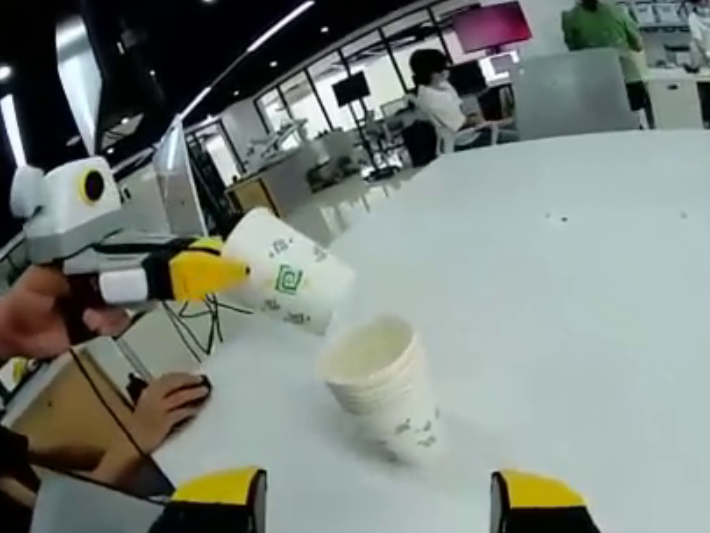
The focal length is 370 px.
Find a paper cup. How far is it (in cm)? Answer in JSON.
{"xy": [297, 284], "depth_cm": 22.9}
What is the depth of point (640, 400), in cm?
23.4
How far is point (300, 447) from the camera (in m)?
0.34
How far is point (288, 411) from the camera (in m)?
0.40
